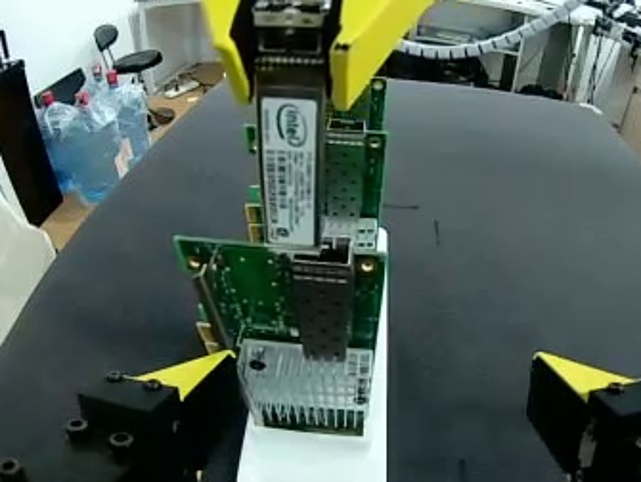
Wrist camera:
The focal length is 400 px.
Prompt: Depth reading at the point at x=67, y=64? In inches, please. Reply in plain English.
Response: The depth is 72.5 inches.

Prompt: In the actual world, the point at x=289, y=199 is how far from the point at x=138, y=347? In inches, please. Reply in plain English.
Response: Around 8.8 inches, point to point.

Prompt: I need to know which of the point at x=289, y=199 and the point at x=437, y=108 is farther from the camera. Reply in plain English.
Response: The point at x=437, y=108 is further away.

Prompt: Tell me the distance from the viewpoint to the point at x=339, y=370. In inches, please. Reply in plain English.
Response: Somewhere near 6.0 inches.

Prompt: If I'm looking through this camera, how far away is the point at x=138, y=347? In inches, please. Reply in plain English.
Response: Somewhere near 10.3 inches.

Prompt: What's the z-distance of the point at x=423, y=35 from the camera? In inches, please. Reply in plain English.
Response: Maybe 93.4 inches.

